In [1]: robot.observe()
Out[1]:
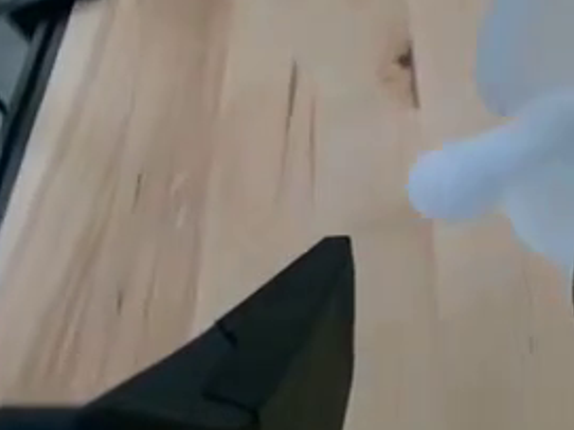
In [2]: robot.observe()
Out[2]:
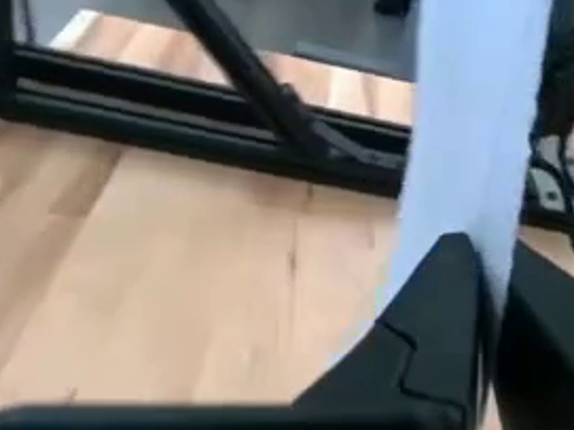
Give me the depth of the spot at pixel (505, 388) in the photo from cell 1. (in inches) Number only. 7.9
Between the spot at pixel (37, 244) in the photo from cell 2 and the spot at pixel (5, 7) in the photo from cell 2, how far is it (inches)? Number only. 6.2
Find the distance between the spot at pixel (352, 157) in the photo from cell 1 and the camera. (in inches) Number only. 10.4
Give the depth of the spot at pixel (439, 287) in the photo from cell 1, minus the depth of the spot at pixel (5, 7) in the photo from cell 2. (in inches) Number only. -9.1
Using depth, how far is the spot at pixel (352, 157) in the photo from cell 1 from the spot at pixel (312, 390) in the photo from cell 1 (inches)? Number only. 7.6
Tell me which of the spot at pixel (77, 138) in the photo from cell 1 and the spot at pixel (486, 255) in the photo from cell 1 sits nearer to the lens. spot at pixel (486, 255) in the photo from cell 1
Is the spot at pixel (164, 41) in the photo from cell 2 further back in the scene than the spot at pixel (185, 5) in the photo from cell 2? yep
